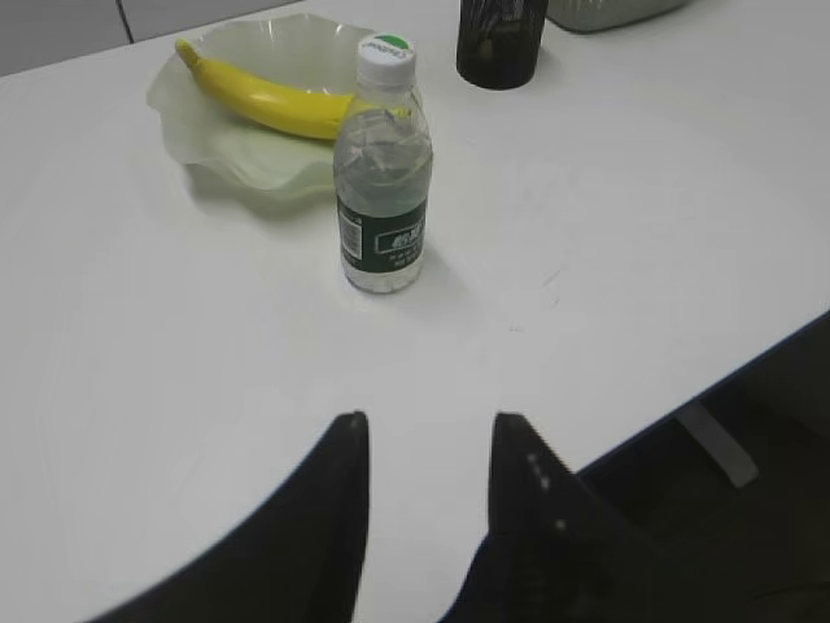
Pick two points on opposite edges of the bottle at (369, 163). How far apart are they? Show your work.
Real span ≈ 5.6 cm
Opposite edges: (335, 163), (431, 163)
Span in pixels = 431 − 335 = 96 px
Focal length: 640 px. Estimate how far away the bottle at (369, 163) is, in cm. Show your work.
Distance = focal length × real span ÷ span in pixels = 640 × 5.6 ÷ 96 = 37.3 cm
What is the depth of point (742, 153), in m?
0.55
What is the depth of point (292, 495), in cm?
8.7
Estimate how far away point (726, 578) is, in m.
1.07
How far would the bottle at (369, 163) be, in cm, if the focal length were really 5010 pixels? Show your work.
Distance = focal length × real span ÷ span in pixels = 5010 × 5.6 ÷ 96 = 292.2 cm
